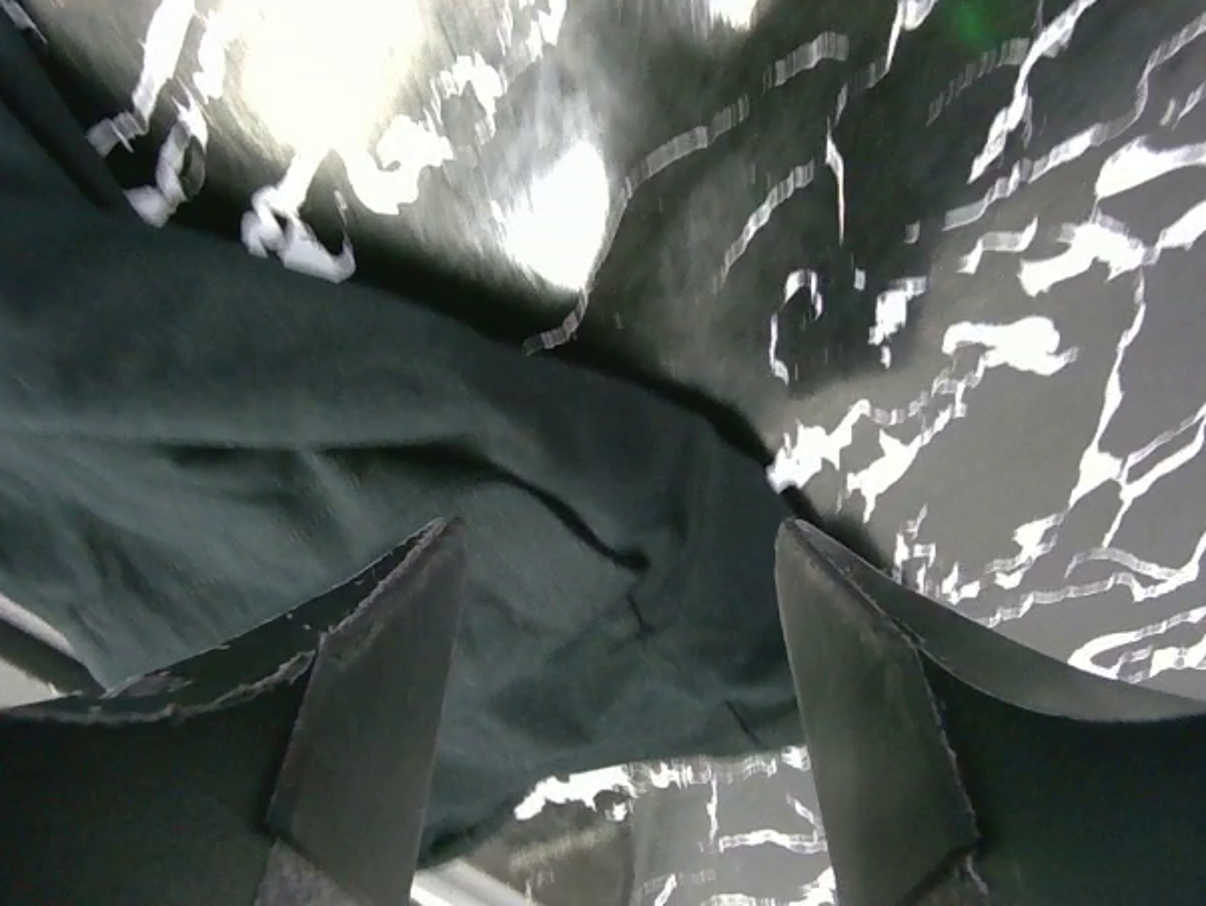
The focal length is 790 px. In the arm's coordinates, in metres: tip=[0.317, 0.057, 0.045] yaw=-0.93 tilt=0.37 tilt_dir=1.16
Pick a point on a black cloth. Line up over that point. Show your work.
Black cloth: at (215, 429)
Spot straight below the gripper: (641, 461)
Error right in the picture ≈ -0.088 m
Error up in the picture ≈ 0.009 m
Picture right, in the arm's axes = (cos(yaw), sin(yaw)) = (cos(-0.93), sin(-0.93)) = (0.598, -0.802)
Picture up, in the arm's axes = (-sin(yaw), cos(yaw)) = (0.802, 0.598)
Move = error right × picture right + error up × picture up = -0.088 × (0.598, -0.802) + 0.009 × (0.802, 0.598) = (-0.045, 0.076) m
Target = tip + move = (0.317, 0.057) + (-0.045, 0.076) = (0.272, 0.133) m
Length of the move = √((-0.045)² + 0.076²) = 0.088 m
Lined up before the move (within 0.02 m)? 0.088 ≥ 0.02, so no
